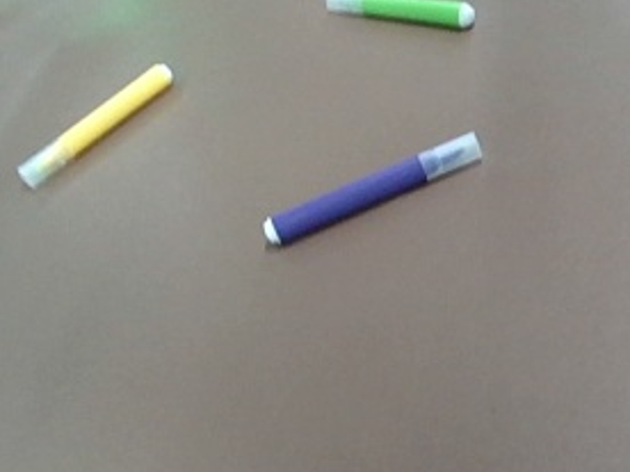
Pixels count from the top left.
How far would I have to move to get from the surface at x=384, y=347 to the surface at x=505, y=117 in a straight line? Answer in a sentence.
distance from the surface at x=384, y=347 to the surface at x=505, y=117 is roughly 18.1 centimeters

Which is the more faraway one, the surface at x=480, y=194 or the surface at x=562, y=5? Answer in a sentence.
Depth comparison of the surface at x=480, y=194 and the surface at x=562, y=5: the farther is the surface at x=562, y=5.

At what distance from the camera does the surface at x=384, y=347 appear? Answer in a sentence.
Seen from the camera, the surface at x=384, y=347 lies at a depth of 43.2 centimeters.

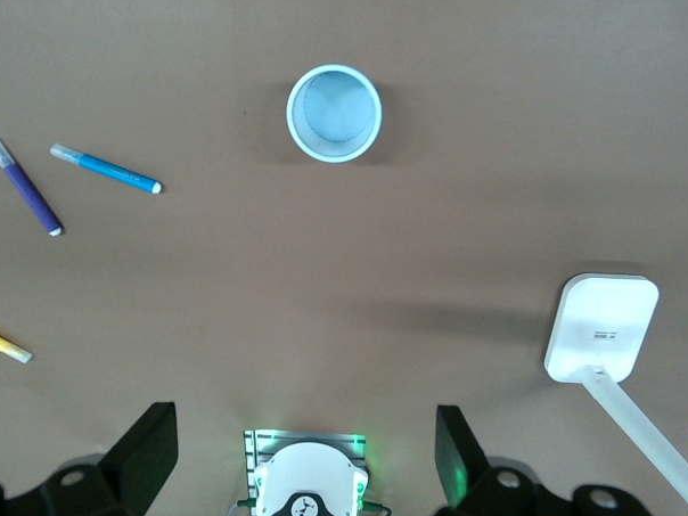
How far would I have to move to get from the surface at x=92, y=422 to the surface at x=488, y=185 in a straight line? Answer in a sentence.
distance from the surface at x=92, y=422 to the surface at x=488, y=185 is roughly 70.5 centimeters

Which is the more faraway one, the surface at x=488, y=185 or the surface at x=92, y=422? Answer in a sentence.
Depth comparison of the surface at x=488, y=185 and the surface at x=92, y=422: the farther is the surface at x=92, y=422.

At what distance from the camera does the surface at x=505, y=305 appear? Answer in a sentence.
Seen from the camera, the surface at x=505, y=305 lies at a depth of 60.5 centimeters.

